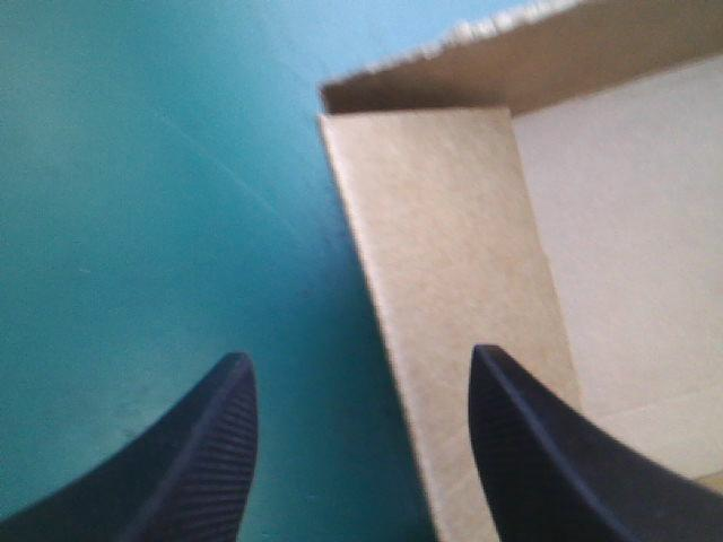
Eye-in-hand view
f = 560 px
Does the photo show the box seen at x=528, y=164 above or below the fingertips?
above
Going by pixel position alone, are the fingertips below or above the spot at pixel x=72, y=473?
above
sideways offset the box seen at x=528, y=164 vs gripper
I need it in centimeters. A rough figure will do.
7 centimeters to the right
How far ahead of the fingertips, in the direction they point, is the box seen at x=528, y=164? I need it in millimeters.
141 millimeters
